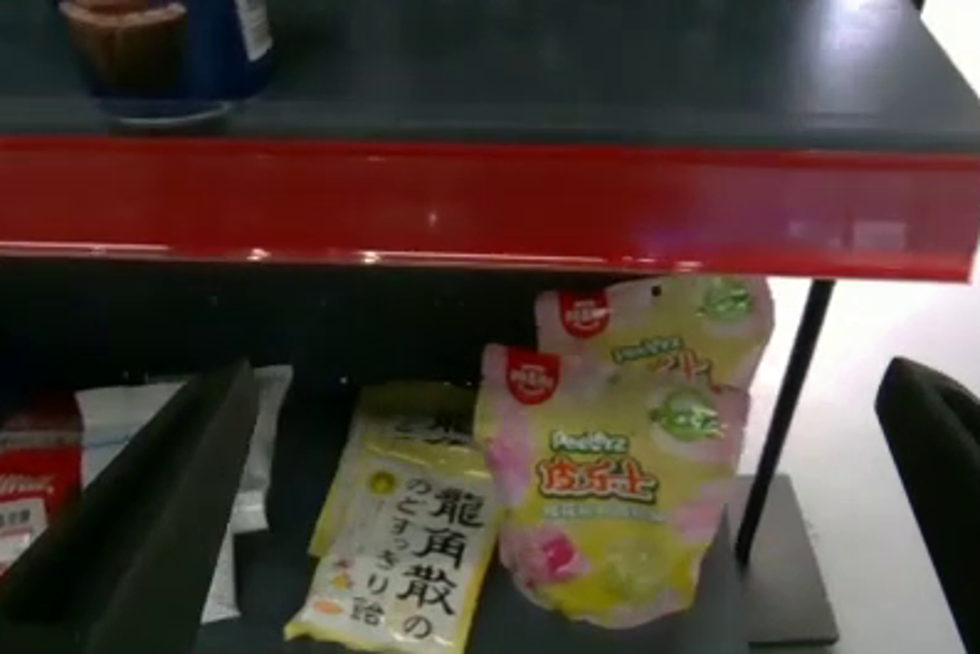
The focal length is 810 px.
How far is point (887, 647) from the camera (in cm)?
115.0
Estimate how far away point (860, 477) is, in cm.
131.7
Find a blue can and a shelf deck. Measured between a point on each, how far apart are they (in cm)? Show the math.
Blue can: at (171, 35), depth ~ 25.3 cm
Shelf deck: at (571, 119), depth ~ 26.7 cm
Gap in the image plane ~ 12.8 cm
Depth gap = 26.7 - 25.3 = 1.4 cm
Distance = sqrt(gap in the image plane**2 + depth gap**2) = sqrt(12.8**2 + 1.4**2) = 12.9 cm
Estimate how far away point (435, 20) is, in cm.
33.9
